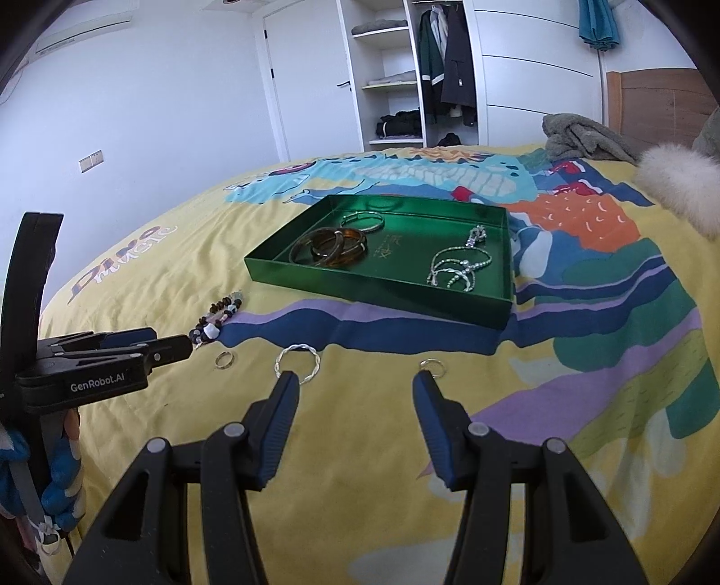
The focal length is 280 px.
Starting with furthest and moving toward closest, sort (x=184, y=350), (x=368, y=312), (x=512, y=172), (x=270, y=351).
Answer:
(x=512, y=172), (x=368, y=312), (x=270, y=351), (x=184, y=350)

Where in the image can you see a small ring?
(431,366)

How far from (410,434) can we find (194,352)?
9.21 inches

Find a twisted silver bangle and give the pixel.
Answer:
(297, 362)

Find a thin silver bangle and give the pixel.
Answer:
[362, 221]

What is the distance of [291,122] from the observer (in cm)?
211.6

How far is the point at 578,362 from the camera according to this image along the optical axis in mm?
163

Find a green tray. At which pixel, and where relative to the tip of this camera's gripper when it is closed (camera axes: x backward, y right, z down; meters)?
(360,288), offset (-0.137, 0.003, -0.051)

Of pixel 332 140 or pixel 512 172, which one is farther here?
pixel 332 140

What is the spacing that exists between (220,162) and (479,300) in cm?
233.6

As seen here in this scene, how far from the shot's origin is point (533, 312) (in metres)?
0.215

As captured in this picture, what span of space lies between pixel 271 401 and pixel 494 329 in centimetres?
20.2

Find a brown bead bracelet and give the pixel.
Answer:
(218, 317)

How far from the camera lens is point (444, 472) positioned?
0.221ft

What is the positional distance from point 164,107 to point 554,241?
227.6 centimetres

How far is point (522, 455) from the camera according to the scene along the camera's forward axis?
64mm

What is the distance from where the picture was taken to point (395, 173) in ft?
2.033

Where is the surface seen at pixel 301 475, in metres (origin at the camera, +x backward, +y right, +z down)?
(-0.153, -0.036, 0.113)

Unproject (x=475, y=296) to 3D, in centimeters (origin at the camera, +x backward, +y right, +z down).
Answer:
(-21.5, 9.9, -0.5)

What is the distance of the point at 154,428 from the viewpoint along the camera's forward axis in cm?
18.3

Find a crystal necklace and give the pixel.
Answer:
(458, 266)

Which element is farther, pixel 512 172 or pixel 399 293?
pixel 512 172

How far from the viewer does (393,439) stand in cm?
16.5
